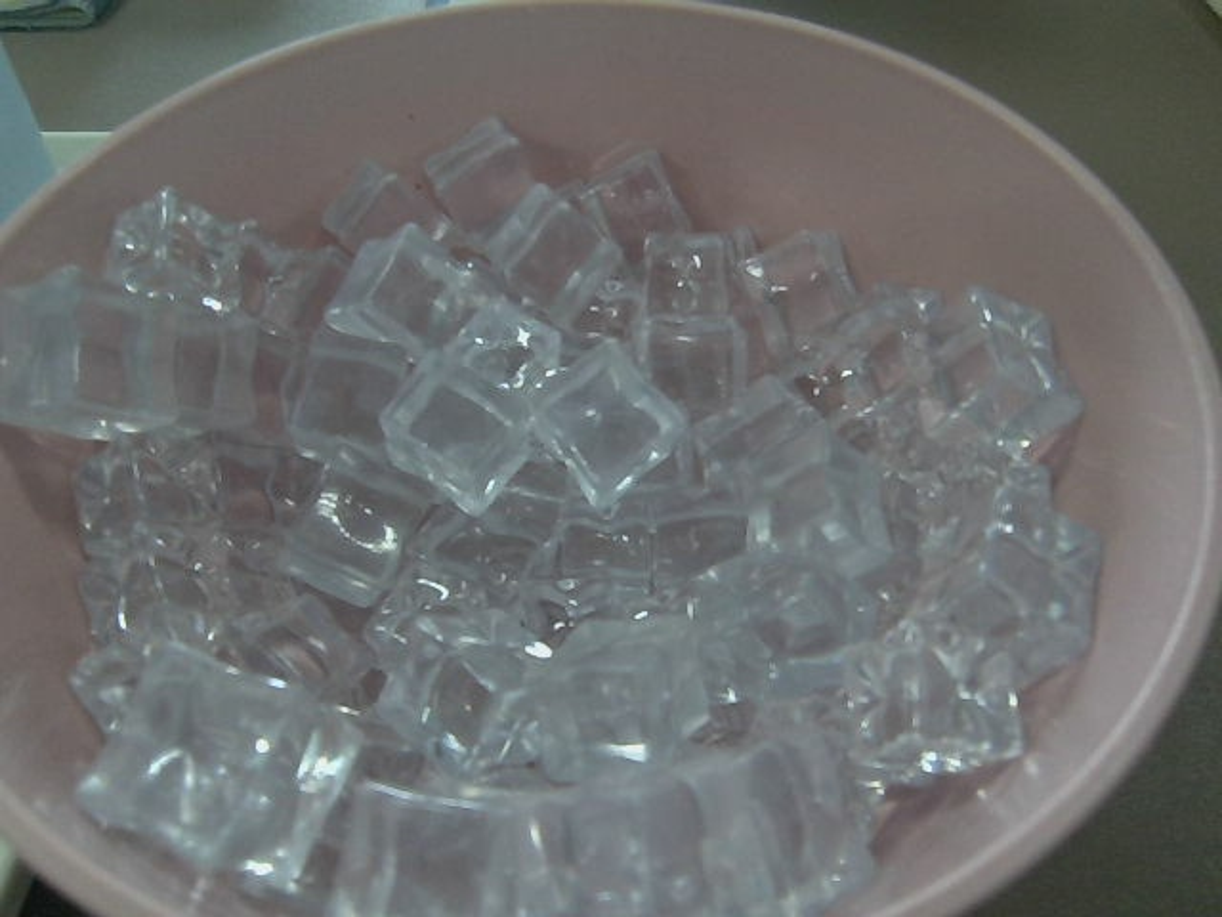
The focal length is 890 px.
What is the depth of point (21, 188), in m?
0.233
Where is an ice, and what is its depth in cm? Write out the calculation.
Position in the image: (604, 421)
Edge pixels: (563, 375), (648, 471)
Size in pixels = sqrt((648 - 563)^2 + (471 - 375)^2) = 128 px
True size: about 2.7 cm
Distance = focal length * true size / size in pixels = 890 * 2.7 / 128 = 18.8 cm
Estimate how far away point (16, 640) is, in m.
0.133
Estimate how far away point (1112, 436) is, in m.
0.158
